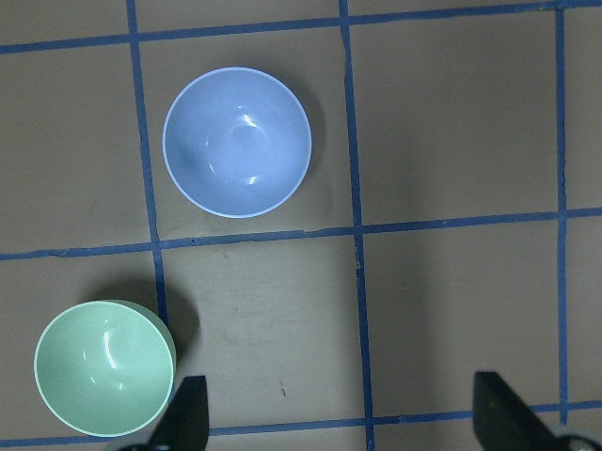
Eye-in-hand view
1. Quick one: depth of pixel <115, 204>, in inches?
20.3 in.
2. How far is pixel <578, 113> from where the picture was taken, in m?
0.500 m.
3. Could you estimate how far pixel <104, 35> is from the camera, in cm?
49.8 cm.
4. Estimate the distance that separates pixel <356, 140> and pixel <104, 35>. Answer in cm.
31.2 cm.
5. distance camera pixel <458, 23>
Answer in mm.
492 mm.
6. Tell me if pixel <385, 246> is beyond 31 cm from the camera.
Yes.
